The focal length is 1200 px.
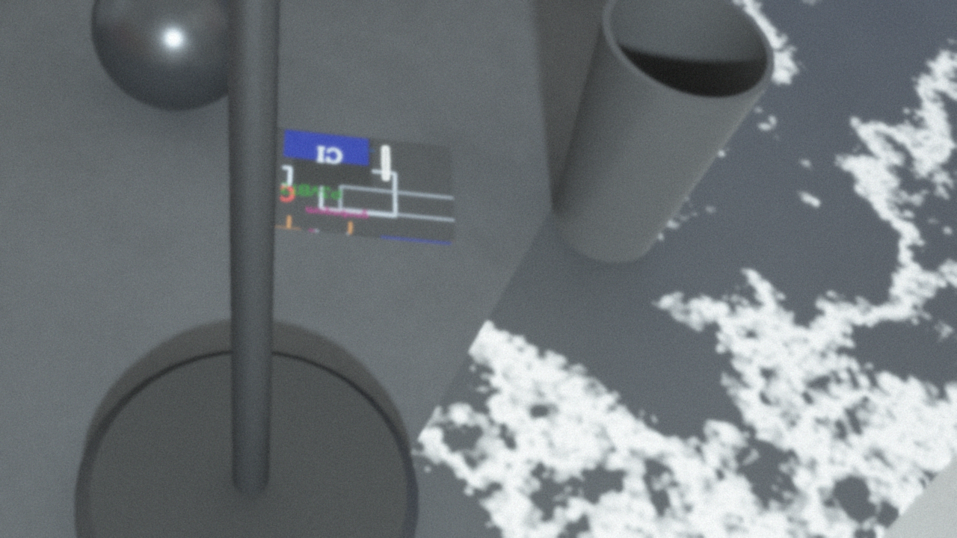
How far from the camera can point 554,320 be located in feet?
1.604

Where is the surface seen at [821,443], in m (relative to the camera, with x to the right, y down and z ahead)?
(0.137, 0.070, 0.480)

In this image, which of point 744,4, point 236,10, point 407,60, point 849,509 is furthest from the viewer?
point 744,4

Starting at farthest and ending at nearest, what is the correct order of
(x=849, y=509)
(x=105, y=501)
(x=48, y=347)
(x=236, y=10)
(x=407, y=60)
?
(x=407, y=60) → (x=849, y=509) → (x=48, y=347) → (x=105, y=501) → (x=236, y=10)

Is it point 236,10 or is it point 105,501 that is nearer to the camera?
point 236,10

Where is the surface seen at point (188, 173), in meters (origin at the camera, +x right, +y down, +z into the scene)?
(-0.119, -0.039, 0.493)

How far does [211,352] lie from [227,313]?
1.9 centimetres

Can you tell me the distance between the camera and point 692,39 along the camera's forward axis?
0.479m

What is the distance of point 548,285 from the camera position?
0.499 metres

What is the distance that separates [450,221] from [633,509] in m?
0.144

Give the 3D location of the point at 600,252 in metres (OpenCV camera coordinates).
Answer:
(0.052, -0.007, 0.508)

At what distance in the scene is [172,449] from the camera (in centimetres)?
39.8

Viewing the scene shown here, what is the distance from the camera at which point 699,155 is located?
0.454 meters

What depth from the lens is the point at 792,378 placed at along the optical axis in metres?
0.497

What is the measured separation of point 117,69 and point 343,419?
172 mm

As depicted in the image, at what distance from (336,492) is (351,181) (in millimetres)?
155

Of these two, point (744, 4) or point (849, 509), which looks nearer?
point (849, 509)

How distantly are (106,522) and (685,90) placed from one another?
27.9 centimetres

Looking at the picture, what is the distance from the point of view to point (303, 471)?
0.403 metres

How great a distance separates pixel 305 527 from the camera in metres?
0.391

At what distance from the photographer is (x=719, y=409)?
48.0 cm

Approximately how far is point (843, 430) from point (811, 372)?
2.8 cm
